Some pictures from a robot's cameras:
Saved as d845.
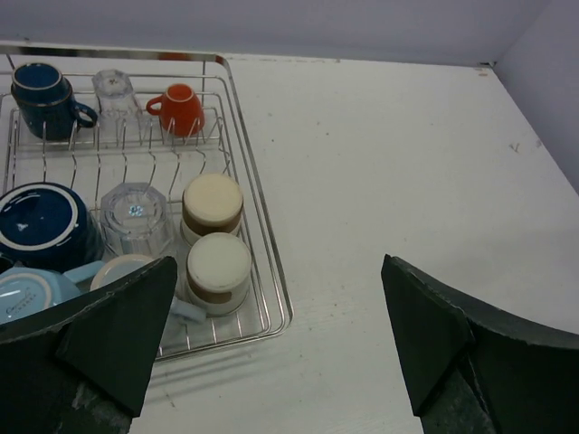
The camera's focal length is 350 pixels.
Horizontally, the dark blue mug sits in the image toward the left.
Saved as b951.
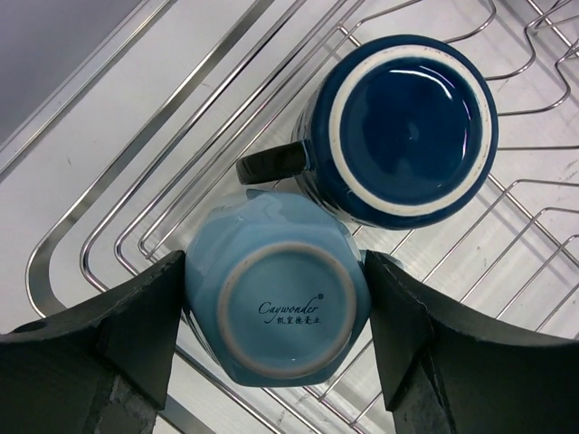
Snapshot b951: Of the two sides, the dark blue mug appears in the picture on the right.
